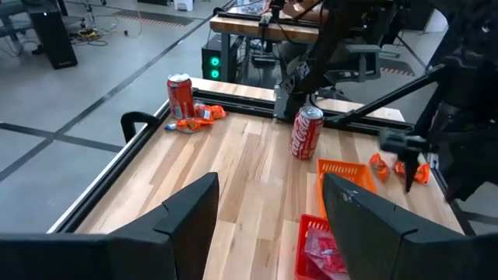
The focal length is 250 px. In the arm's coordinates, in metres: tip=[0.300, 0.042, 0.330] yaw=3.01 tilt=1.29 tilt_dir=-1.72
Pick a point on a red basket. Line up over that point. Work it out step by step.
Red basket: pixel (312, 222)
Going straight down, the gripper lands: below the picture
Error right in the picture ≈ 0.114 m
Error up in the picture ≈ 0.198 m
Picture right, in the arm's axes = (cos(yaw), sin(yaw)) = (cos(3.01), sin(3.01)) = (-0.991, 0.131)
Picture up, in the arm's axes = (-sin(yaw), cos(yaw)) = (-0.131, -0.991)
Move = error right × picture right + error up × picture up = 0.114 × (-0.991, 0.131) + 0.198 × (-0.131, -0.991) = (-0.139, -0.181) m
Goal = tip + move = (0.300, 0.042) + (-0.139, -0.181) = (0.161, -0.139) m
Distance to move = √((-0.139)² + (-0.181)²) = 0.228 m
Already lined up (within 0.02 m)? 0.228 ≥ 0.02, so no
